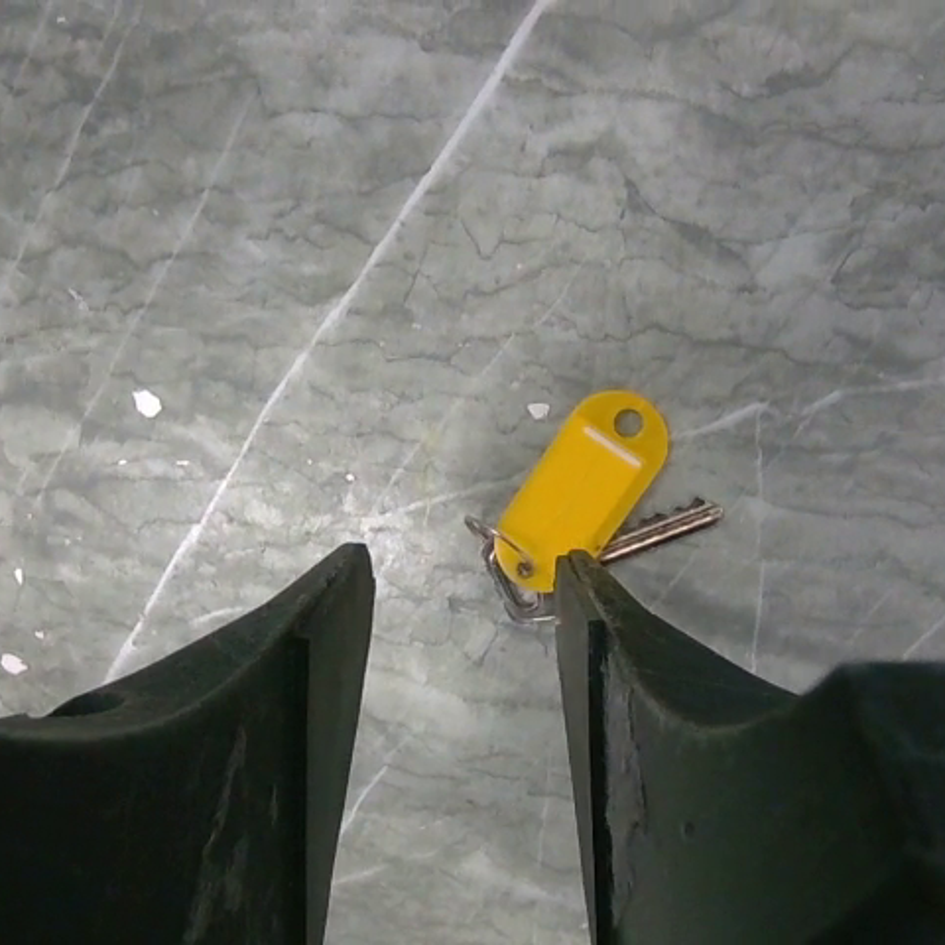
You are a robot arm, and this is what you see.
The yellow key is approximately twenty-one millimetres in width.
From one end to the other, the yellow key is roughly forty-nine millimetres.
The depth of the yellow key is one hundred sixty-three millimetres.
